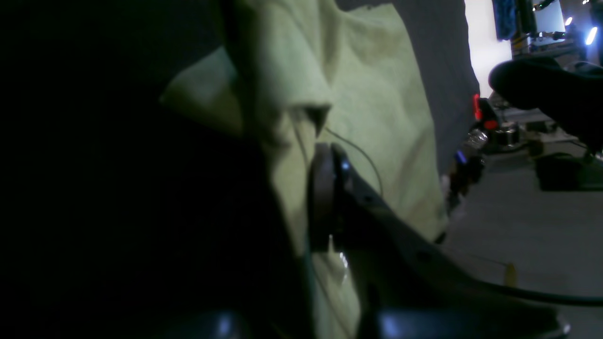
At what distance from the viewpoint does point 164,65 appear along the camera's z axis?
0.100 metres

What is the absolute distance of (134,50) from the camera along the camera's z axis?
0.093 metres

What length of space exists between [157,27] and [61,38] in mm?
31

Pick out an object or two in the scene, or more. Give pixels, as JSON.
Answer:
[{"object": "shirt", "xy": [330, 84]}]

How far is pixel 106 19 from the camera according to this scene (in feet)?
0.288

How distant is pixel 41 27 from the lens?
0.252 feet

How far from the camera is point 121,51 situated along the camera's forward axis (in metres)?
0.091

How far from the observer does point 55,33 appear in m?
0.079

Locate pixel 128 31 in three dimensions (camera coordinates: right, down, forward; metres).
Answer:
(-0.065, -0.051, 0.092)

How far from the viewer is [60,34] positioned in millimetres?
80

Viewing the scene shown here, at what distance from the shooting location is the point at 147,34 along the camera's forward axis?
0.315ft

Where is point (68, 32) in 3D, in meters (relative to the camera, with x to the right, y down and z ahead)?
(-0.077, -0.045, 0.081)
